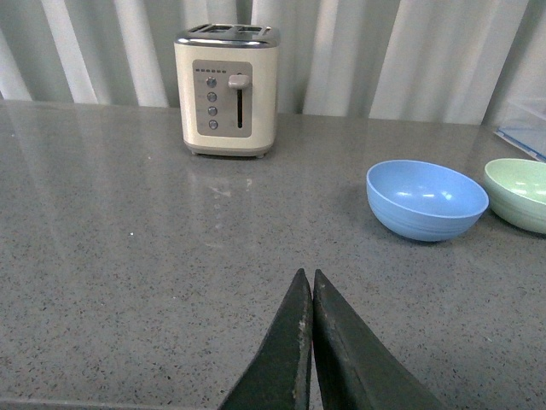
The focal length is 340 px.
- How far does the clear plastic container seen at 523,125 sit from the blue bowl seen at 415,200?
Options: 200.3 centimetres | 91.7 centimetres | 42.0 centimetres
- 42.0 centimetres
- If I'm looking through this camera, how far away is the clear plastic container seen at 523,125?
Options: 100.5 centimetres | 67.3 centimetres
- 67.3 centimetres
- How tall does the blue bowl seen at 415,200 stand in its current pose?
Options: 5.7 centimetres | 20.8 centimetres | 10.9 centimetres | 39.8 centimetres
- 5.7 centimetres
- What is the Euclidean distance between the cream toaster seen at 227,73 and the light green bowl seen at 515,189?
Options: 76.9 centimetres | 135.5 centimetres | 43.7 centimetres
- 43.7 centimetres
